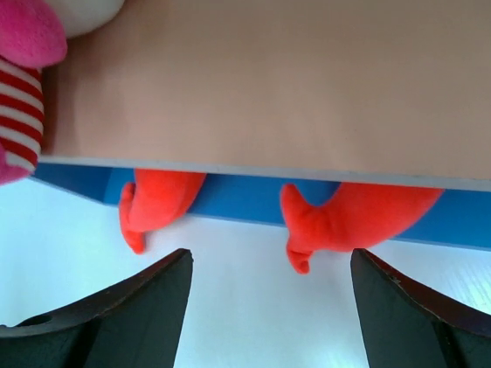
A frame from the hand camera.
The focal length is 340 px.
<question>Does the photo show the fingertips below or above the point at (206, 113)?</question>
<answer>The fingertips appear below the point at (206, 113) in the photo.</answer>
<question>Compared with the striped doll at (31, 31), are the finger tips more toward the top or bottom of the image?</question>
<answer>The finger tips are nearer the bottom of the image than the striped doll at (31, 31).</answer>
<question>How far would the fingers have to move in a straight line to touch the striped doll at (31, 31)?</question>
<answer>I'd put it at 145 mm.</answer>
